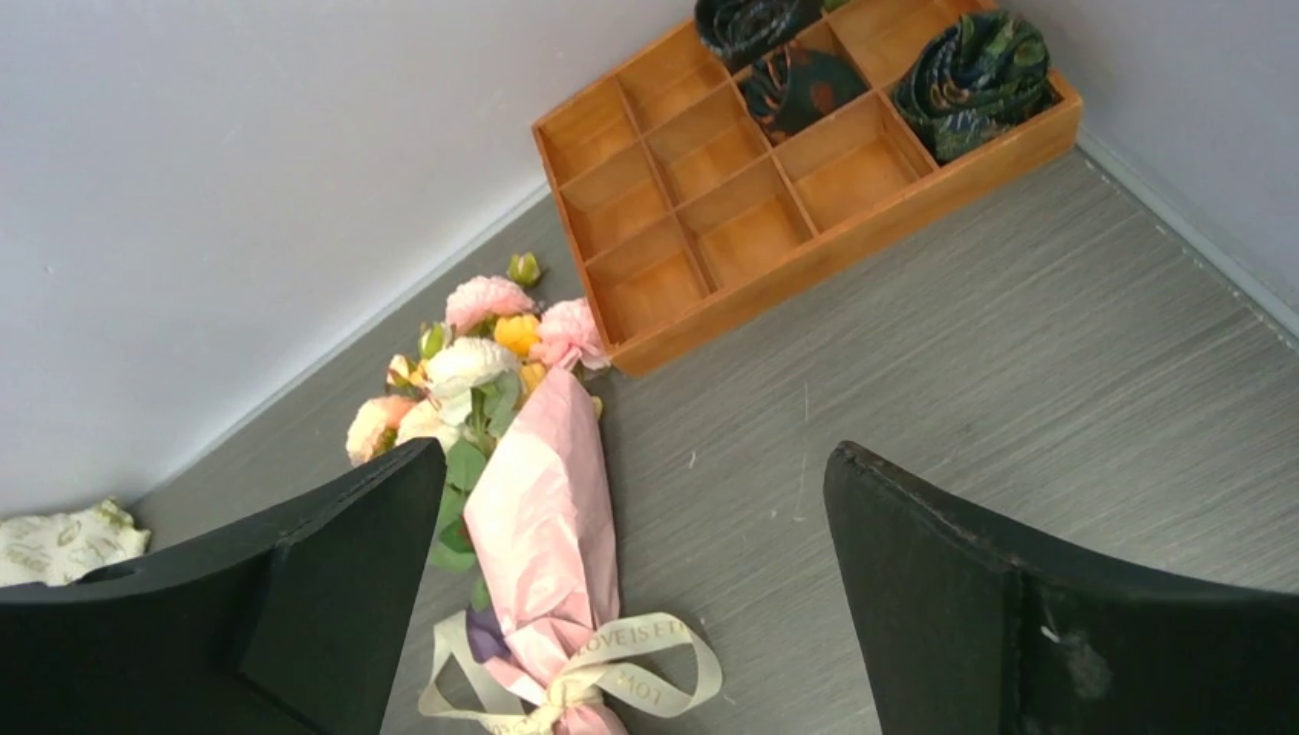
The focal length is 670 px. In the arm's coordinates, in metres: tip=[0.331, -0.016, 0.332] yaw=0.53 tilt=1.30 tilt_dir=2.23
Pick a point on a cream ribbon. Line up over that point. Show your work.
Cream ribbon: pixel (633, 636)
Spot straight below the gripper: (864, 580)
Gap right in the picture ≈ -0.148 m
Gap up in the picture ≈ -0.031 m
Picture right, in the arm's axes = (cos(yaw), sin(yaw)) = (cos(0.53), sin(0.53)) = (0.863, 0.506)
Picture up, in the arm's axes = (-sin(yaw), cos(yaw)) = (-0.506, 0.863)
Move = gap right × picture right + gap up × picture up = -0.148 × (0.863, 0.506) + (-0.031) × (-0.506, 0.863) = (-0.112, -0.102) m
New position = tip + move = (0.331, -0.016) + (-0.112, -0.102) = (0.219, -0.118) m
Length of the move = √((-0.112)² + (-0.102)²) = 0.151 m
Lined up before the move (within 0.02 m)? 0.151 ≥ 0.02, so no
